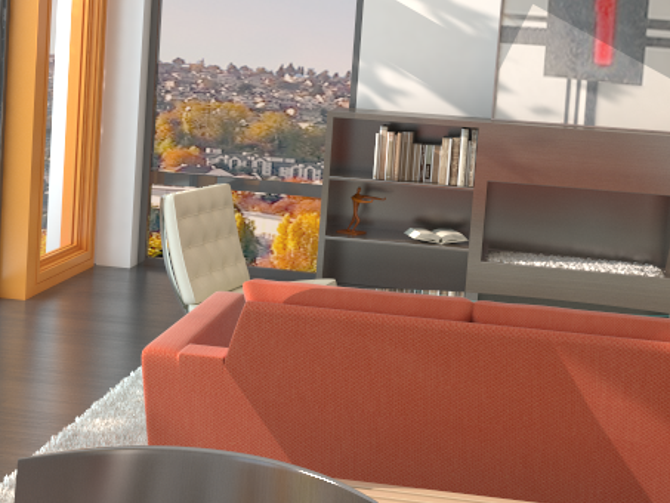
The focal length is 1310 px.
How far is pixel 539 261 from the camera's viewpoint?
7.75 m

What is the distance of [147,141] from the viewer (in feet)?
28.5

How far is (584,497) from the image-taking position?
12.2 feet

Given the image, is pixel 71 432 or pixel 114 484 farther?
pixel 71 432

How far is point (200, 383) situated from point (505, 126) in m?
4.26

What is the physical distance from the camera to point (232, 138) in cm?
864

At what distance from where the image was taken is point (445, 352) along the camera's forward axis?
364 cm

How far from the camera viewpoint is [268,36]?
27.9 feet

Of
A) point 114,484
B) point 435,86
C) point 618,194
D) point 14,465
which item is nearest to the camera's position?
point 114,484

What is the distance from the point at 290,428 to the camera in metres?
3.79

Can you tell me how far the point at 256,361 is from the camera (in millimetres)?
3736

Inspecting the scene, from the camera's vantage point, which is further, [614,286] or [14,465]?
[614,286]

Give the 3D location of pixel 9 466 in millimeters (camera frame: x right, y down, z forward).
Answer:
(-1141, 753, 4590)

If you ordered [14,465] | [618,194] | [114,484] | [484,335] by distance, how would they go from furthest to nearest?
[618,194] → [14,465] → [484,335] → [114,484]

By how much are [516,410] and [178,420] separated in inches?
38.4

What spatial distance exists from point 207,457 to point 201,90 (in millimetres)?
6986

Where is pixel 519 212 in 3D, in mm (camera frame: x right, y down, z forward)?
(1079, -232, 7727)

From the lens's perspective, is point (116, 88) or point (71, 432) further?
point (116, 88)

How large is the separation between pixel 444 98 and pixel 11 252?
2.89 metres

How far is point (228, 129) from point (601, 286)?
2631 millimetres

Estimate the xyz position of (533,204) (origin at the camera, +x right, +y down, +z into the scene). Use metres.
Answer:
(1.15, -0.27, 7.71)

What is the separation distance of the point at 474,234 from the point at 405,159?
1.99 ft

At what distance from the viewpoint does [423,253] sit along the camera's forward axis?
8.36 m
